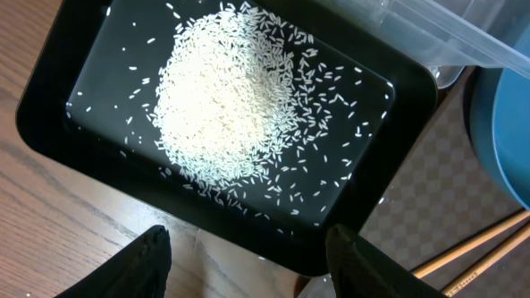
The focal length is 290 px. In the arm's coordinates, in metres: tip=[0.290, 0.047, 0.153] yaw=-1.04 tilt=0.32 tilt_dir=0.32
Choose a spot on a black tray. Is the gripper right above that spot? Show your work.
Black tray: pixel (79, 140)
Spot straight below the gripper: (231, 150)
Gap right in the image ≈ -0.129 m
Gap up in the image ≈ 0.009 m
Image right, in the arm's axes = (cos(yaw), sin(yaw)) = (cos(-1.04), sin(-1.04)) = (0.506, -0.862)
Image up, in the arm's axes = (-sin(yaw), cos(yaw)) = (0.862, 0.506)
Move = gap right * image right + gap up * image up = -0.129 * (0.506, -0.862) + 0.009 * (0.862, 0.506) = (-0.058, 0.116) m
Target = tip + move = (0.290, 0.047) + (-0.058, 0.116) = (0.232, 0.163) m
Length of the move = sqrt((-0.058)^2 + 0.116^2) = 0.130 m
Lined up (within 0.02 m)? 0.130 >= 0.02, so no
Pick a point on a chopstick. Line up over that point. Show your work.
Chopstick: pixel (489, 234)
Spot straight below the gripper: (231, 150)
Gap right in the image ≈ 0.252 m
Gap up in the image ≈ -0.082 m
Image right, in the arm's axes = (cos(yaw), sin(yaw)) = (cos(-1.04), sin(-1.04)) = (0.506, -0.862)
Image up, in the arm's axes = (-sin(yaw), cos(yaw)) = (0.862, 0.506)
Move = gap right * image right + gap up * image up = 0.252 * (0.506, -0.862) + (-0.082) * (0.862, 0.506) = (0.057, -0.259) m
Target = tip + move = (0.290, 0.047) + (0.057, -0.259) = (0.347, -0.212) m
Length of the move = sqrt(0.057^2 + (-0.259)^2) = 0.265 m
Lined up before the move (within 0.02 m)? 0.265 >= 0.02, so no
